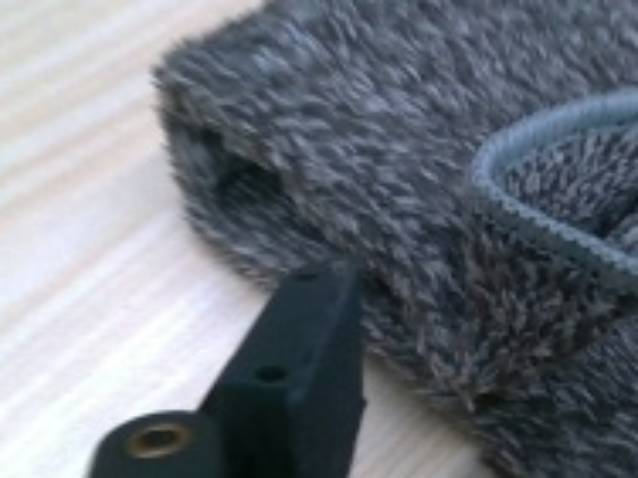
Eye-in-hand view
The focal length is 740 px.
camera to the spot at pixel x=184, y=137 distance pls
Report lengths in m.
0.152 metres
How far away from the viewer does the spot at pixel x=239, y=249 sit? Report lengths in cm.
15.6 centimetres
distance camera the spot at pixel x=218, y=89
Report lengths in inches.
5.5 inches
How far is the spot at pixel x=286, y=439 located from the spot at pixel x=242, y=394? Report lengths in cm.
0.6 centimetres
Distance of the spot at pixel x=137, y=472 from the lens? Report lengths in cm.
6.6 centimetres
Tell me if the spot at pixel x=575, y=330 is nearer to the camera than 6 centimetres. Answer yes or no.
no
